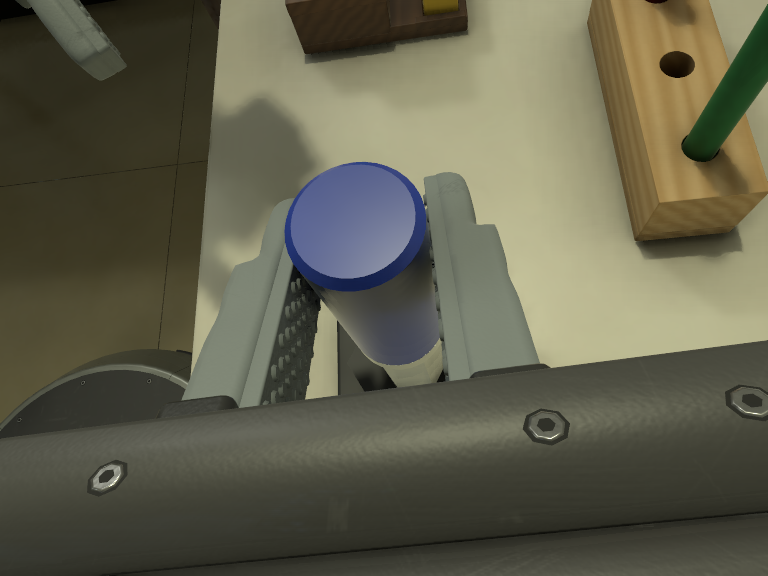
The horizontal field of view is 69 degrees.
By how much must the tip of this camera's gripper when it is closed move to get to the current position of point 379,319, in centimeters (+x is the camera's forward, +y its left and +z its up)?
(-2.4, -0.2, -2.6)

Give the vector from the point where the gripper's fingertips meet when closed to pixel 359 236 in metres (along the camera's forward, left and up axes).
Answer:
(-0.040, 0.002, -0.009)

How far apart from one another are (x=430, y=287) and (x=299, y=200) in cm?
3.8

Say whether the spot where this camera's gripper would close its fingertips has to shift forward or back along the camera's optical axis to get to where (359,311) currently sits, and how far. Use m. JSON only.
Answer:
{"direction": "back", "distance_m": 0.030}

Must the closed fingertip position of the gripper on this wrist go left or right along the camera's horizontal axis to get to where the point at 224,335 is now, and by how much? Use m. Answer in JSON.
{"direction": "left", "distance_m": 0.027}

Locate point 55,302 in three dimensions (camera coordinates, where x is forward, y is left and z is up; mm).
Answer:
(1230, 730, -32)

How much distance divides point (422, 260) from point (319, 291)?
0.074ft

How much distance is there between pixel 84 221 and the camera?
129.3 centimetres

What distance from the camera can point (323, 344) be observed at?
0.914 feet

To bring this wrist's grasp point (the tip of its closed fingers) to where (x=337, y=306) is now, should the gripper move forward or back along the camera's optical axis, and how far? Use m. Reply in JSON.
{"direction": "back", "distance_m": 0.029}

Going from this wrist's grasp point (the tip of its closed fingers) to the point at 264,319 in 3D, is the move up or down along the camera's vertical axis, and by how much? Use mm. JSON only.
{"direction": "down", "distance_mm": 25}

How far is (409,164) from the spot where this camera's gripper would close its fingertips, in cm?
16.4

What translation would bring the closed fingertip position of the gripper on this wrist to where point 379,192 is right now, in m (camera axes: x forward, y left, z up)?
(-0.037, -0.002, 0.001)

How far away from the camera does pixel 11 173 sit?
1.38m

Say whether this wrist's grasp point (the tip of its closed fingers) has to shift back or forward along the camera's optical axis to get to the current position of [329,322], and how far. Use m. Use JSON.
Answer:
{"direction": "forward", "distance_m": 0.130}

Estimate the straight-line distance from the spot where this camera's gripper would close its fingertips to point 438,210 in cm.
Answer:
2.8

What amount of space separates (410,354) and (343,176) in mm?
64

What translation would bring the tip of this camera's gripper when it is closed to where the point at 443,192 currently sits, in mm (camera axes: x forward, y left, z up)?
(-19, -17, 4)

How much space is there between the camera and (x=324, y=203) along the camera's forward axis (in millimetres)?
115

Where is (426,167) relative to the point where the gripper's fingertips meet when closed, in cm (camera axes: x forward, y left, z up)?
(15.3, -2.6, 4.7)
